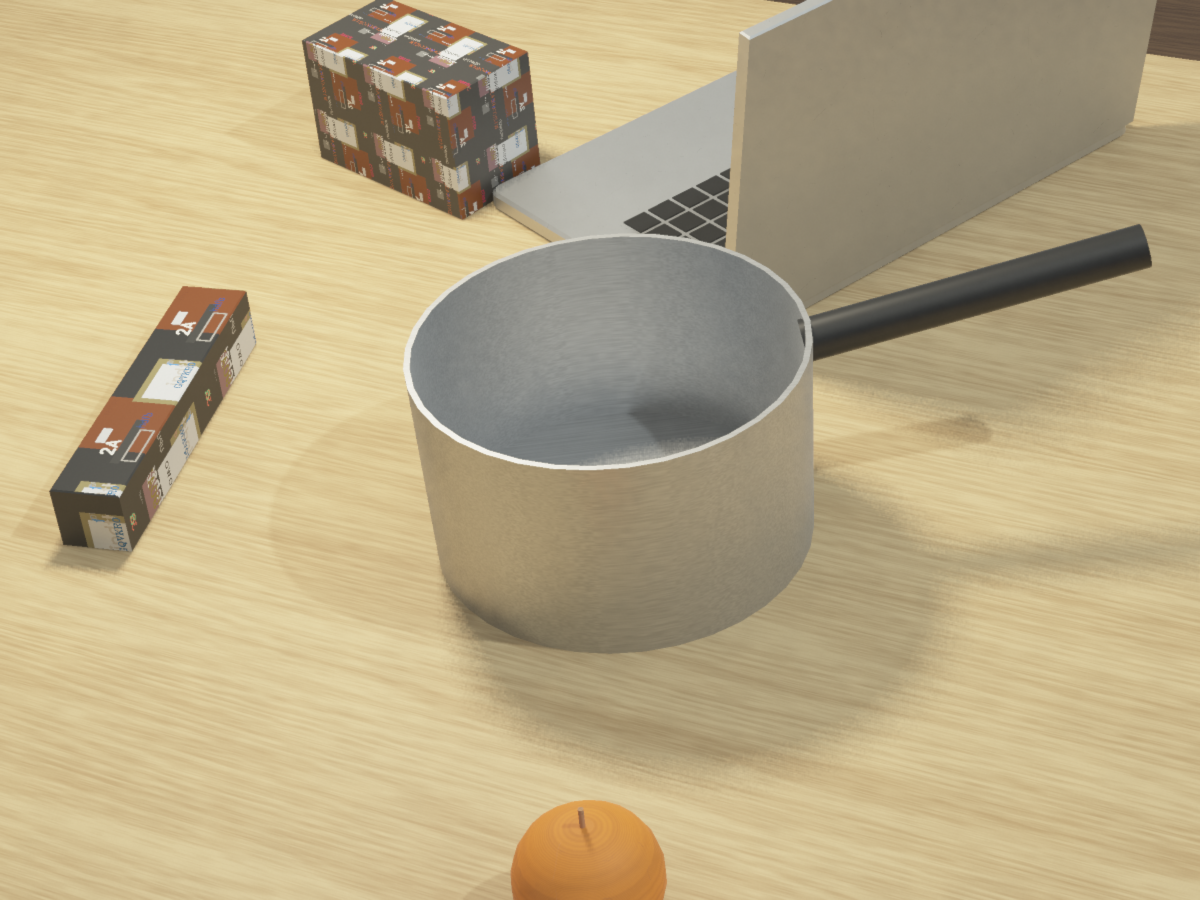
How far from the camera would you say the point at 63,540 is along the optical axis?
136.9cm

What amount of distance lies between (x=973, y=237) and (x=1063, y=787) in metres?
0.456

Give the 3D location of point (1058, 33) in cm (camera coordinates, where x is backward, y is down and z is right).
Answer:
(-149.8, -23.8, 26.2)

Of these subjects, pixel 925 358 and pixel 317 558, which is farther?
pixel 925 358

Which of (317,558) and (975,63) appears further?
(975,63)

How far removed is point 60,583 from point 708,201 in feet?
1.513

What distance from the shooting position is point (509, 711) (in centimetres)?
124.2

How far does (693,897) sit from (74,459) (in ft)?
1.425

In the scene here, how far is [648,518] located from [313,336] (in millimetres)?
360

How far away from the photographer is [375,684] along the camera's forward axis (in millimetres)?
1265

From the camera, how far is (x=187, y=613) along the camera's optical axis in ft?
4.328

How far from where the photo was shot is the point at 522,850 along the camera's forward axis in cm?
109.9

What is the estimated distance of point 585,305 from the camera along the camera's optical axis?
1376 mm

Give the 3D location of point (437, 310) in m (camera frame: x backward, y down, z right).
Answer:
(-1.318, -0.070, -0.082)

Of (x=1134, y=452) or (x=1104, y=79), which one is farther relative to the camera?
(x=1104, y=79)

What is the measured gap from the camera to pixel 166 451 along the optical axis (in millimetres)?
1394

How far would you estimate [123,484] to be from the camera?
1.348 meters
